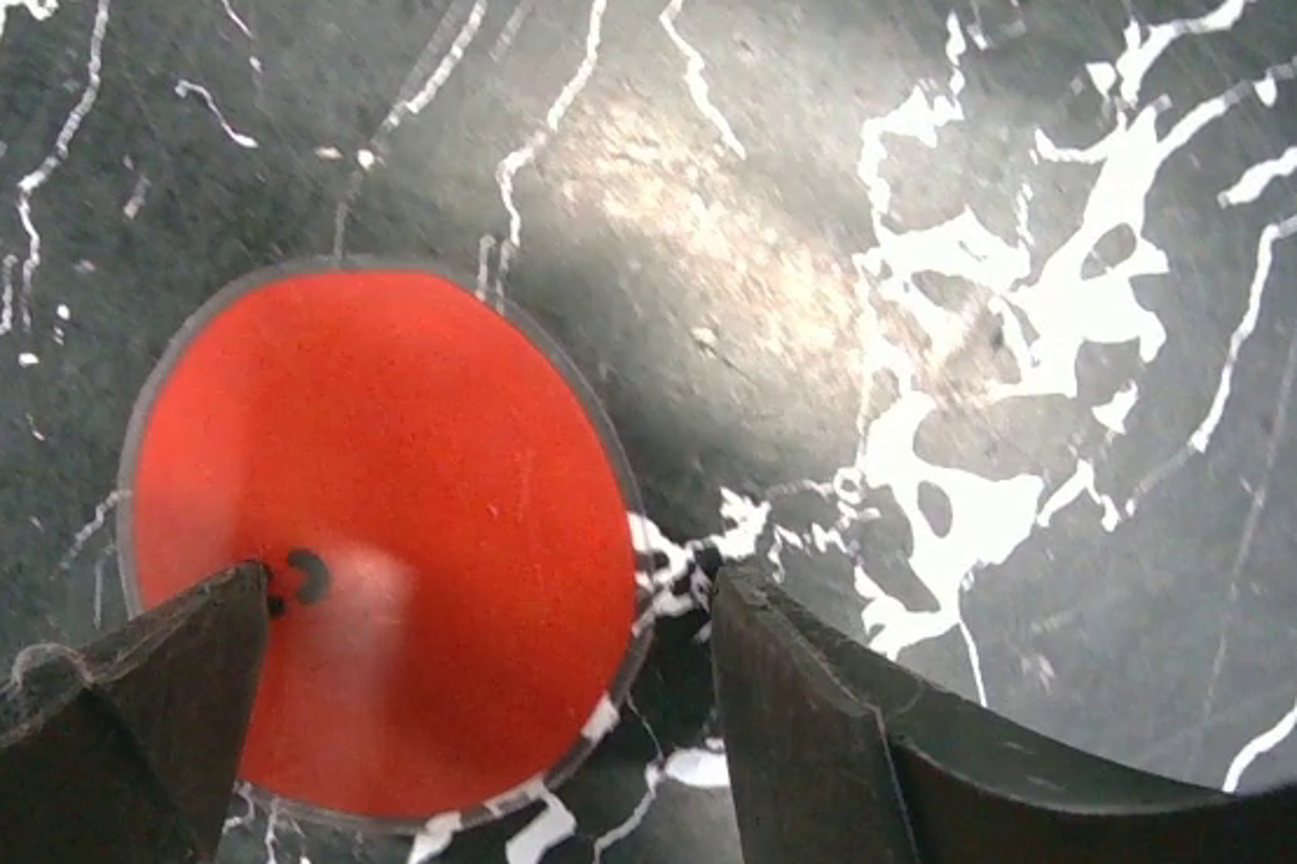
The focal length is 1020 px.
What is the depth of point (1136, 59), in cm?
13.8
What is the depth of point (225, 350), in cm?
14.8
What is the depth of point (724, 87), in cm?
14.1
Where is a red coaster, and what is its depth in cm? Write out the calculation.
Location: (368, 448)
Opposite edges: (370, 267), (387, 819)
Size in pixels = √((387 − 370)² + (819 − 267)²) = 552 px
Real size ≈ 8.6 cm
Distance from the camera = focal length × real size ÷ size in pixels = 1020 × 8.6 ÷ 552 = 15.9 cm
